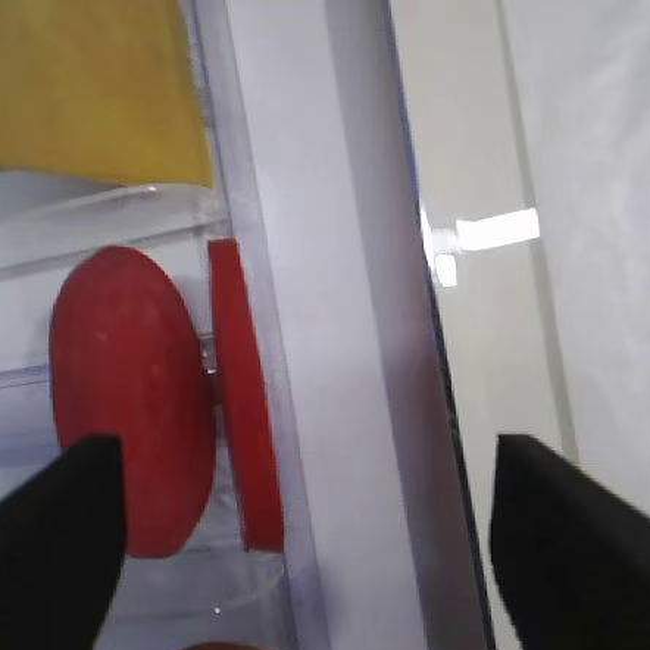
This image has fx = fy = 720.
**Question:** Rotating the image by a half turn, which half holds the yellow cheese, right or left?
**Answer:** Right

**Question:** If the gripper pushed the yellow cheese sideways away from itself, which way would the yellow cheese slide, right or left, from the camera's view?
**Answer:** Left

